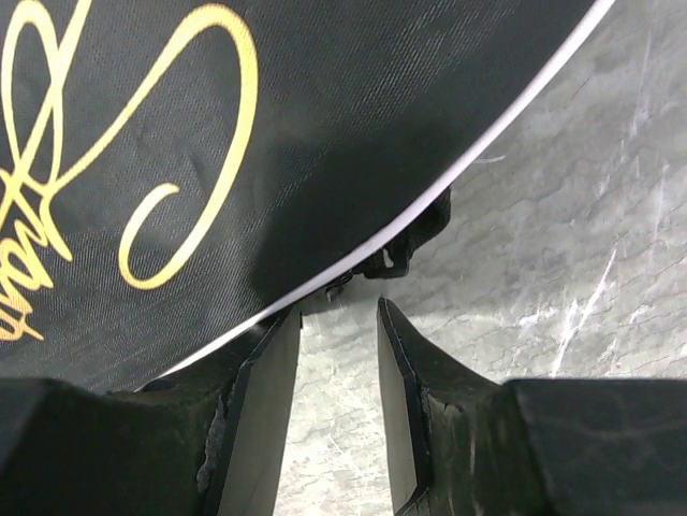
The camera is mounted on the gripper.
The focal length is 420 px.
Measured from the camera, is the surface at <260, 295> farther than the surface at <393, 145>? Yes.
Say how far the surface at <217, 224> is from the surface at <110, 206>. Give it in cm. About 3.0cm.
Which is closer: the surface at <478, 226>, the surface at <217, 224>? The surface at <217, 224>.
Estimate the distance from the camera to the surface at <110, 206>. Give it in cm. About 10.9cm.
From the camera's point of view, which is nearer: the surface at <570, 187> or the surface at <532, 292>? The surface at <570, 187>.
